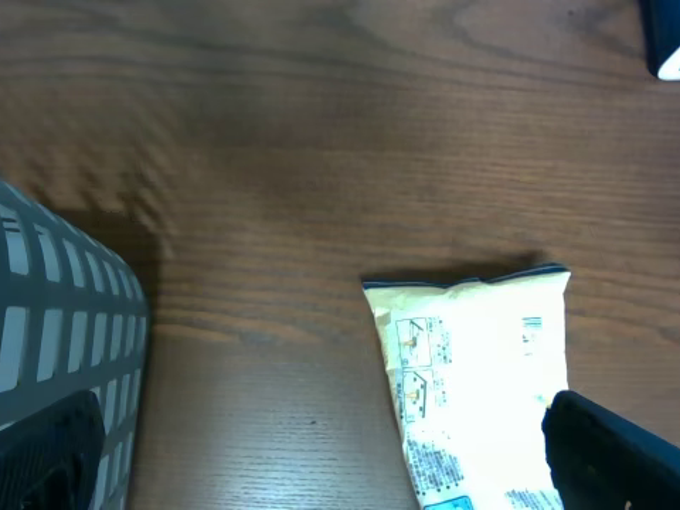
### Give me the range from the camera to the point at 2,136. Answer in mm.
337 mm

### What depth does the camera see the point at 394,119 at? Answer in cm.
35.3 cm

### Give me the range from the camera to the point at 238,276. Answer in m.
0.329 m

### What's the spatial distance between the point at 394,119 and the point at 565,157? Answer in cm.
13.3 cm

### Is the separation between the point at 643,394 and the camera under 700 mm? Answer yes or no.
yes

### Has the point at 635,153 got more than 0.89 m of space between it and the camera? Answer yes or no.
no

